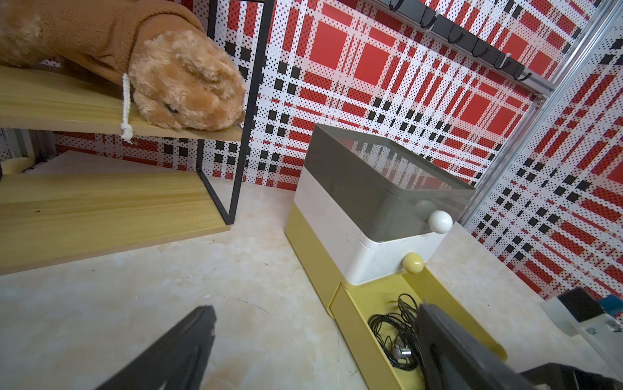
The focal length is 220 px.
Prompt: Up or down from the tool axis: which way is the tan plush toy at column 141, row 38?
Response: up

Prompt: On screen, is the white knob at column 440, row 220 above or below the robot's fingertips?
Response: above

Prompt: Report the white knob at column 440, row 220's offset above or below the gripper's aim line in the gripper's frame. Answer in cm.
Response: down 6.7 cm

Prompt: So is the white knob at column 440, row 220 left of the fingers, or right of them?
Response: right

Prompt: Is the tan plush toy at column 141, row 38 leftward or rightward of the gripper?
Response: left

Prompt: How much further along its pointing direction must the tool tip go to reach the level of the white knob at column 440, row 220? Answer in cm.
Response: 17.1 cm

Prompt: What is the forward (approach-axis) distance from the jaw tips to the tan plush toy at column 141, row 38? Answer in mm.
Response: 203 mm

